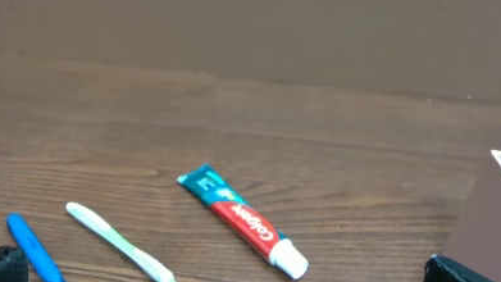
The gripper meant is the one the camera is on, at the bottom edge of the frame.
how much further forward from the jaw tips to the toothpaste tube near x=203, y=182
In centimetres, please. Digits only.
25
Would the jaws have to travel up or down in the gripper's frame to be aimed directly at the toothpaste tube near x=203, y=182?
down
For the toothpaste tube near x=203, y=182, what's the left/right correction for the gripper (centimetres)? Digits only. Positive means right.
-2
